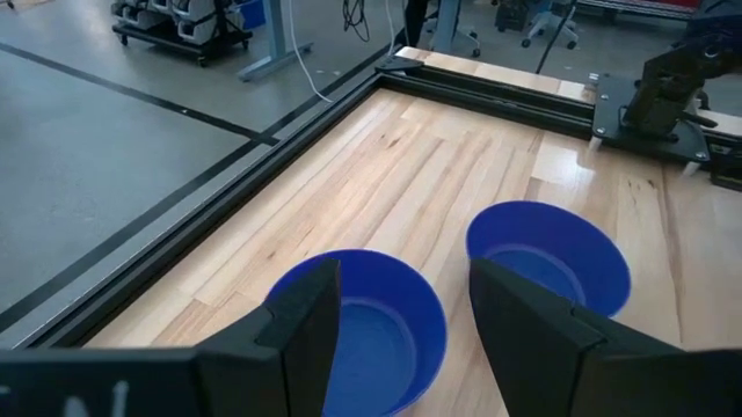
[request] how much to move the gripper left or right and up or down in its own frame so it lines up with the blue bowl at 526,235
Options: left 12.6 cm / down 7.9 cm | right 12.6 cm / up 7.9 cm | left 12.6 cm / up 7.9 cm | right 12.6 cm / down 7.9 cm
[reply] right 12.6 cm / down 7.9 cm
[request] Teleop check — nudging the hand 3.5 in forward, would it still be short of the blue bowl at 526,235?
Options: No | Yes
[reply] Yes
